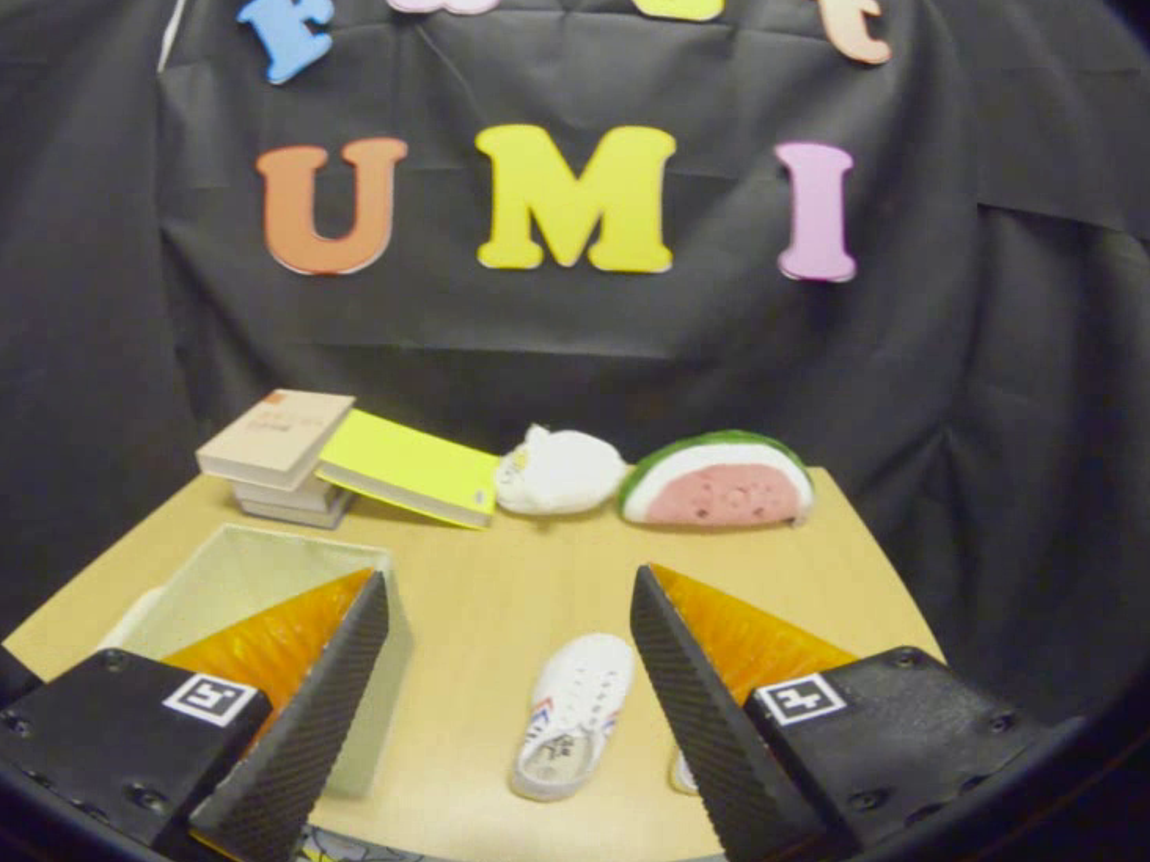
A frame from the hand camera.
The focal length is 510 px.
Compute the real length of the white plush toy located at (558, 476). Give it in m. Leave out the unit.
0.188
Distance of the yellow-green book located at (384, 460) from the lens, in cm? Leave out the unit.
69.6
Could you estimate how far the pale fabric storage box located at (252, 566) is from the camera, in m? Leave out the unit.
0.441
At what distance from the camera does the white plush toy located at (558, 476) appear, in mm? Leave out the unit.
677
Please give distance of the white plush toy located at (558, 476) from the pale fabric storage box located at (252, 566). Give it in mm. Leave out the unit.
416
